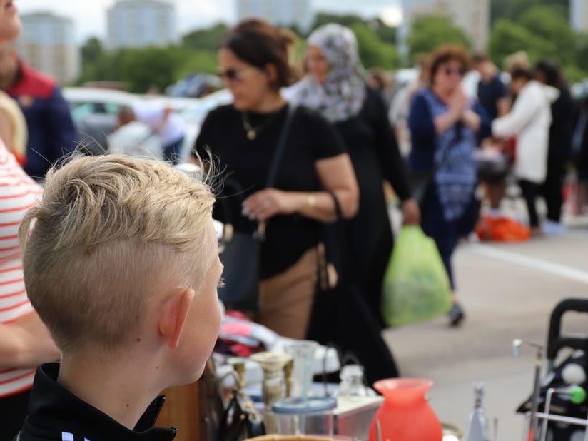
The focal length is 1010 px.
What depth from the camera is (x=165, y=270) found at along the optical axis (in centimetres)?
127

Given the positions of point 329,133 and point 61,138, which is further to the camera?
point 61,138

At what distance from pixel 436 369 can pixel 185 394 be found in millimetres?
4278

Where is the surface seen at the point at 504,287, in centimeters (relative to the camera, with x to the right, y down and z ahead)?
(185, 59, 876)

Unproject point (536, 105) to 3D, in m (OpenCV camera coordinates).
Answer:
(2.77, -1.31, 11.36)

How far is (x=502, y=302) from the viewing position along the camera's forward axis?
26.8ft

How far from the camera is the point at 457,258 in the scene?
10.4 meters

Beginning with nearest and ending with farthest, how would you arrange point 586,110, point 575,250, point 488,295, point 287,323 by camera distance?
point 287,323
point 488,295
point 575,250
point 586,110

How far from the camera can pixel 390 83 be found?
656 inches

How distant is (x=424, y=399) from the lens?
213 cm

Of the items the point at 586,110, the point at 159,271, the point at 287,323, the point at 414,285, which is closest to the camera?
the point at 159,271

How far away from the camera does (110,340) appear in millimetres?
1277

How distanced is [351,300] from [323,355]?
1469mm

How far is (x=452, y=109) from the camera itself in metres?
7.58

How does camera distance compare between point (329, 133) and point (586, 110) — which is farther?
point (586, 110)

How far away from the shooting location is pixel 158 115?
10.7m

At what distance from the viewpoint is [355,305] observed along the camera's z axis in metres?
4.41

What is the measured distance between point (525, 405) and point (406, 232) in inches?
125

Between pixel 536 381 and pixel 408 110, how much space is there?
19.4 feet

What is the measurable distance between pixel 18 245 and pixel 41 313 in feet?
1.93

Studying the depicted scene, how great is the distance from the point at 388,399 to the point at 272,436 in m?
0.26

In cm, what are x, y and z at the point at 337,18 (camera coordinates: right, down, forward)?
(326, -1496, 7469)
